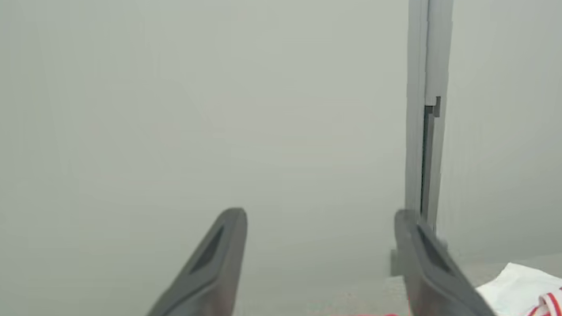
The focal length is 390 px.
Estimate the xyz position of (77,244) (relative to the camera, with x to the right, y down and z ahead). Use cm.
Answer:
(-32.9, 14.2, 65.8)

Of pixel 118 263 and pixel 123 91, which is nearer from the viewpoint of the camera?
pixel 123 91

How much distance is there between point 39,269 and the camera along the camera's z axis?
2.195 ft

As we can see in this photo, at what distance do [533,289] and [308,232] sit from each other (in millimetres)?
382

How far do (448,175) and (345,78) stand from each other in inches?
9.75

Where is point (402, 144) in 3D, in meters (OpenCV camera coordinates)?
(0.199, -0.022, 0.625)

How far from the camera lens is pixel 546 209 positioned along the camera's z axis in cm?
66.5

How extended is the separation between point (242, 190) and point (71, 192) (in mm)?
261

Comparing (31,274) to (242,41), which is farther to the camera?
(31,274)

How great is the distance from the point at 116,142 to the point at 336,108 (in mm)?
335

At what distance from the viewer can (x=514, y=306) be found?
313 mm

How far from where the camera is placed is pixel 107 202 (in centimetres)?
64.0

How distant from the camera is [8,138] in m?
0.612

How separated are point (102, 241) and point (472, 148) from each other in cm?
63.5

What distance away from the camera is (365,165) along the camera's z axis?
0.631 m

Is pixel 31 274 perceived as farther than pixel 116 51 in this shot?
Yes

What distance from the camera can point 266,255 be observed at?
0.671 metres

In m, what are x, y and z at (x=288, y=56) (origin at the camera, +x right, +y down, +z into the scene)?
(0.012, -0.147, 0.586)

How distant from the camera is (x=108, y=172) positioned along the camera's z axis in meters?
0.627

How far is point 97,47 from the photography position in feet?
1.905

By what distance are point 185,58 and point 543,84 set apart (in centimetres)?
56.7
